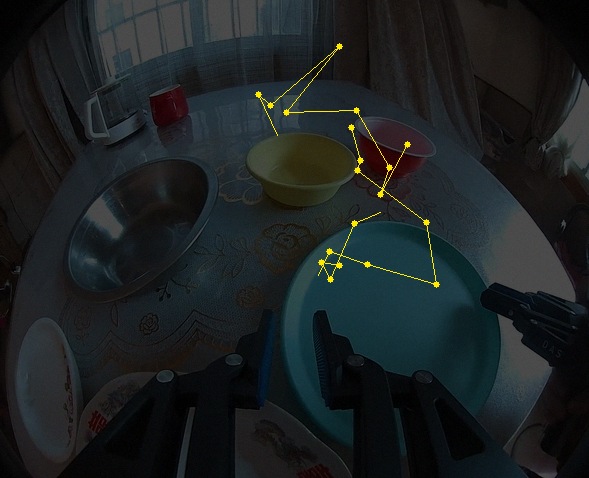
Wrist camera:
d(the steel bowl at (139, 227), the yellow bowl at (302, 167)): 209mm
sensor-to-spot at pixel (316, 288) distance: 177mm
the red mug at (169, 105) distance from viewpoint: 357mm
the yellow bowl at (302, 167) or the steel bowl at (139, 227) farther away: the yellow bowl
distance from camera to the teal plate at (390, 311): 167mm
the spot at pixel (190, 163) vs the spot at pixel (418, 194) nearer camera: the spot at pixel (190, 163)
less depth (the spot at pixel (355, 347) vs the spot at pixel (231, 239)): the spot at pixel (355, 347)
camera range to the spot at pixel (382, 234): 208mm
